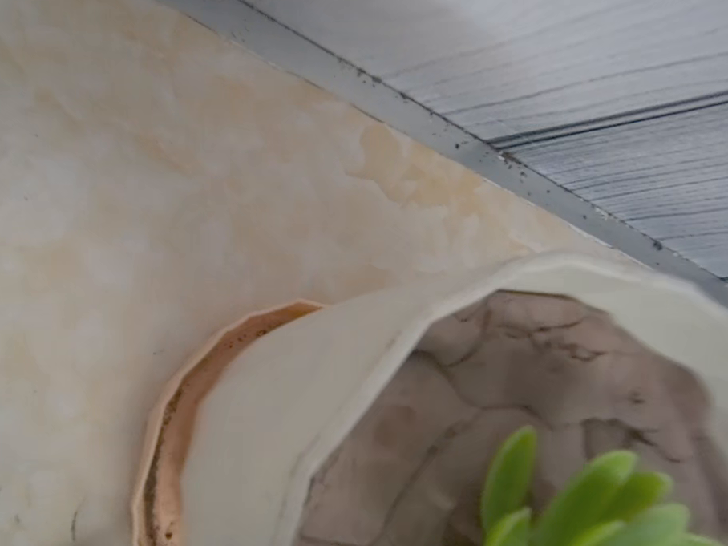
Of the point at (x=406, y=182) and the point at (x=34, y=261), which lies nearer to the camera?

the point at (x=34, y=261)

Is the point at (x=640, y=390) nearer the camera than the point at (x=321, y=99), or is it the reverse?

the point at (x=640, y=390)

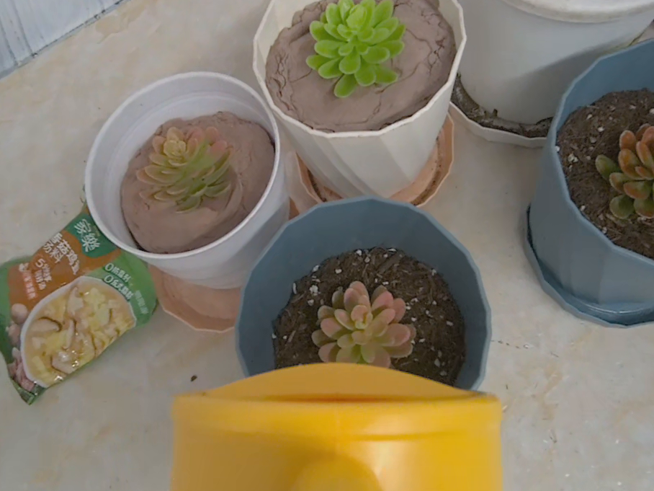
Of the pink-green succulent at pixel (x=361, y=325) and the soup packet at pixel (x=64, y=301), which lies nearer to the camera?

the pink-green succulent

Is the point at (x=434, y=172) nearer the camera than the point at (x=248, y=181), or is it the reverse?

the point at (x=248, y=181)

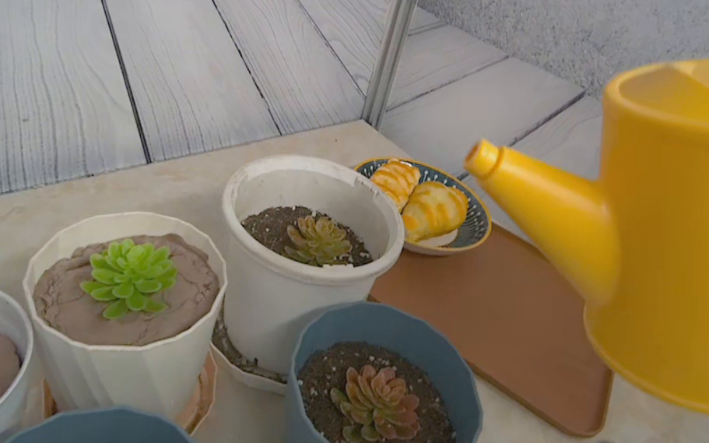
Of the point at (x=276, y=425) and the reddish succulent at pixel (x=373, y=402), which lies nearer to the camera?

the reddish succulent at pixel (x=373, y=402)

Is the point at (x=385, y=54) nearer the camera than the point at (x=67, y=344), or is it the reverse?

the point at (x=67, y=344)

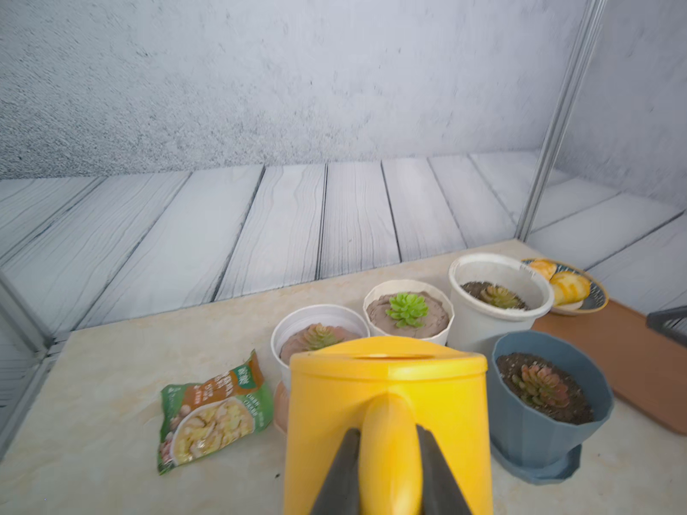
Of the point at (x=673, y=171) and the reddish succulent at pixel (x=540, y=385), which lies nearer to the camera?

the reddish succulent at pixel (x=540, y=385)

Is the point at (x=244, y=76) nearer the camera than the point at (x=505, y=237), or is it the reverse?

the point at (x=244, y=76)

